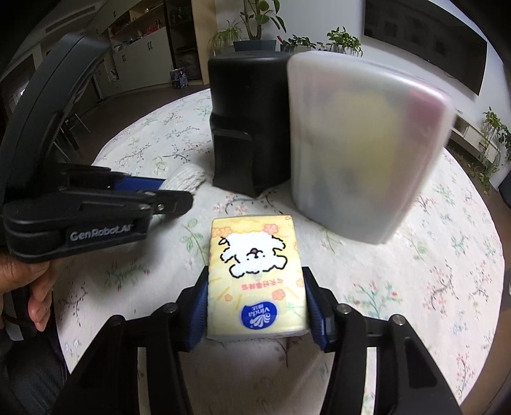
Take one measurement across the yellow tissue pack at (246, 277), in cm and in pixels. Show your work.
True span ≈ 5.0 cm
Opposite edges: (208, 280), (302, 274)
Span in the image = √((302 − 208)² + (280 − 274)²) = 94 px
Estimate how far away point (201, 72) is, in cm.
177.7
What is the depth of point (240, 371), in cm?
9.4
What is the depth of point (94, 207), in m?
0.071
